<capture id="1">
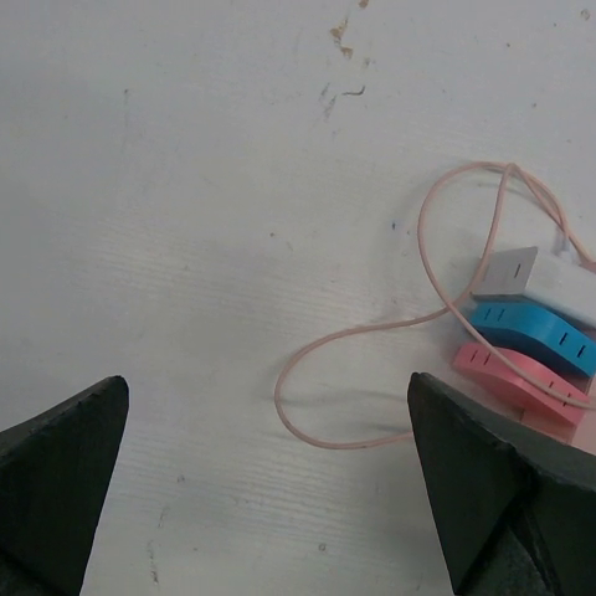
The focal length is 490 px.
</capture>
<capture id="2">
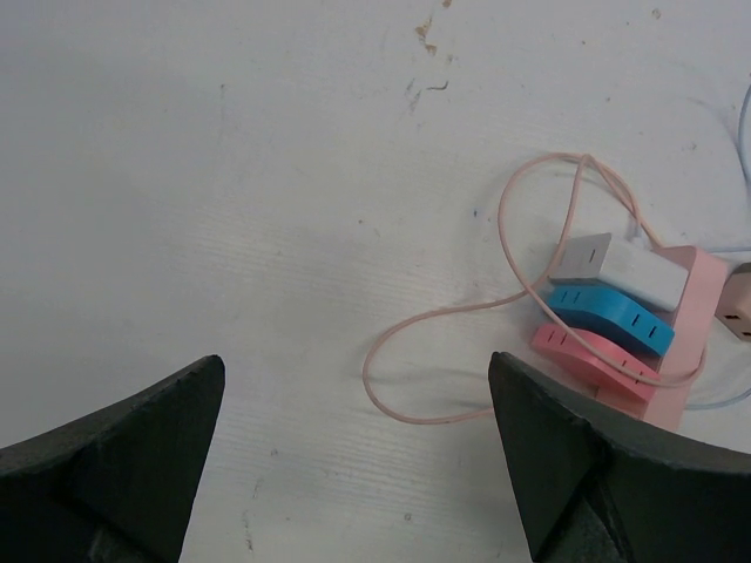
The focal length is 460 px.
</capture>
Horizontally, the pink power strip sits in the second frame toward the right.
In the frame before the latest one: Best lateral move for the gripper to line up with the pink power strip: right.
